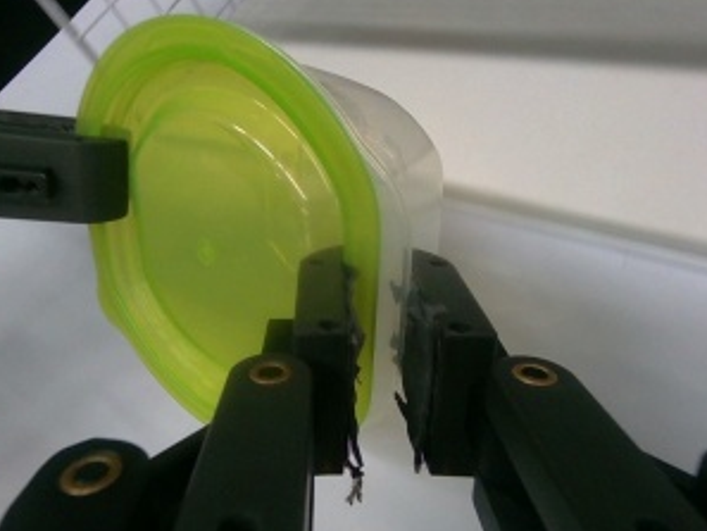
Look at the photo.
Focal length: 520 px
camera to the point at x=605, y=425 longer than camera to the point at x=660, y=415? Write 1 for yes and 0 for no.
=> 0
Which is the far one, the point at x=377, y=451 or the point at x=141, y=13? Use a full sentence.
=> Looking at the point at x=377, y=451 and the point at x=141, y=13, the one further back is the point at x=141, y=13.
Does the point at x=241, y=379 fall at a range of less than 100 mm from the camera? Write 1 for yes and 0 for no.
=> 1
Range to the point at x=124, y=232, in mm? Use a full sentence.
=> Relative to the camera, the point at x=124, y=232 sits at a depth of 161 mm.
